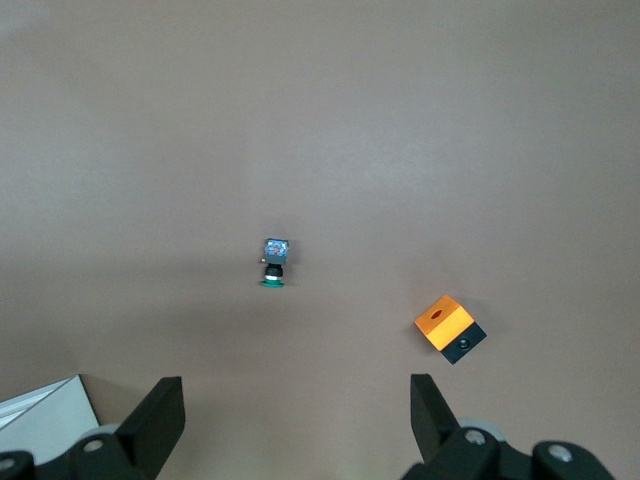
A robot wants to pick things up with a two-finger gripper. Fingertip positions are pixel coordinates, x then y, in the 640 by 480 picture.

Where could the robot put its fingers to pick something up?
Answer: [[429, 348], [472, 311]]

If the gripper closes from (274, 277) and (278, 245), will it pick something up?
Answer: No

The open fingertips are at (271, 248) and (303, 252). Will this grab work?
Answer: No

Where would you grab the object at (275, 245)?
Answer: [[260, 259], [292, 263]]

